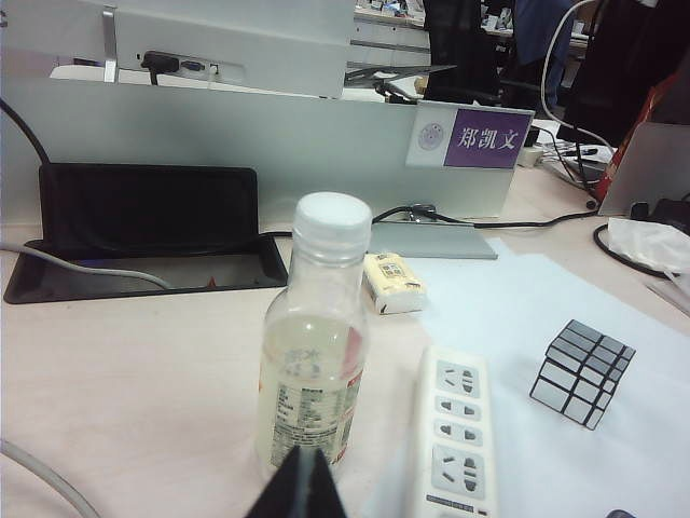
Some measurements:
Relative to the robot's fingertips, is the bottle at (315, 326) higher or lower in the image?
higher
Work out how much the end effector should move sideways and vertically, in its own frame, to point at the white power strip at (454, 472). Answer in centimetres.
right: 7.3, then down: 19.6
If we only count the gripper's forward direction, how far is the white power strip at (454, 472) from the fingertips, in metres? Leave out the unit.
0.149
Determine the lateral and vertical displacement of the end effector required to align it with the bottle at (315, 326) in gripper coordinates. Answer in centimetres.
left: 1.3, then down: 7.9
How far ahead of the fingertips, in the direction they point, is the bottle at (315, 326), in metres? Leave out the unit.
0.148
